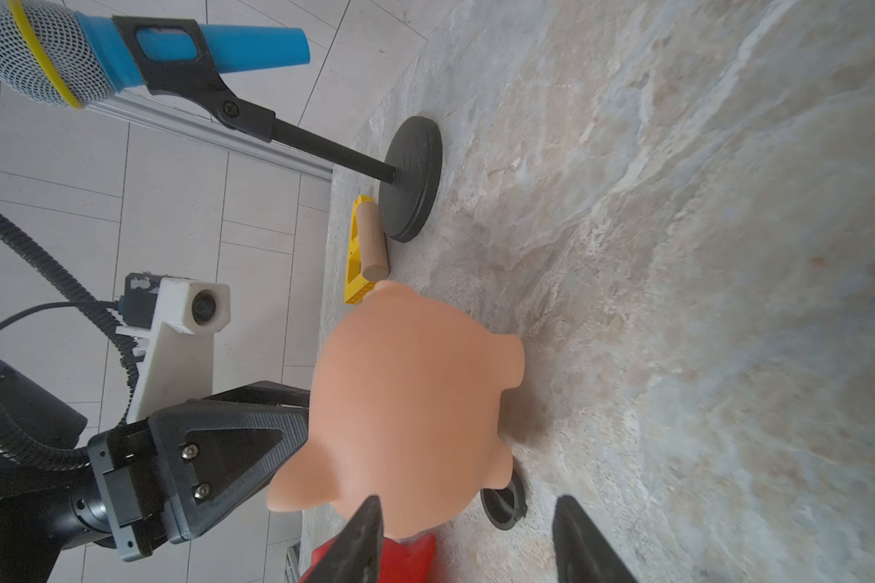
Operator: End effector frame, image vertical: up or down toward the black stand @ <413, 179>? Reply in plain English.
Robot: Move the hand up.
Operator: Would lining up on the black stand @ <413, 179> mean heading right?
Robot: no
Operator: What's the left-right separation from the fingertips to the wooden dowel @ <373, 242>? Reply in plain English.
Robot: Close to 11.1 cm to the left.
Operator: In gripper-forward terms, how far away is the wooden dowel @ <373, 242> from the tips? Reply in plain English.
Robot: Approx. 32.2 cm.
